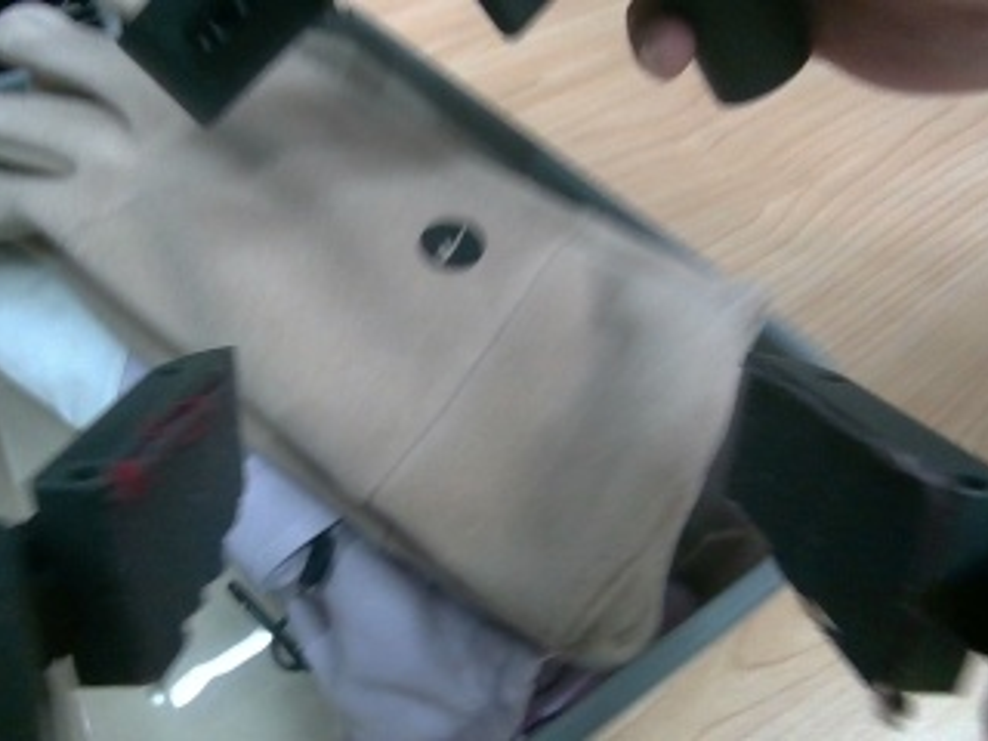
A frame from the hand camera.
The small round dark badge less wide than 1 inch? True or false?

True.

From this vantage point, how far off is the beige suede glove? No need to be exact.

About 5 inches.

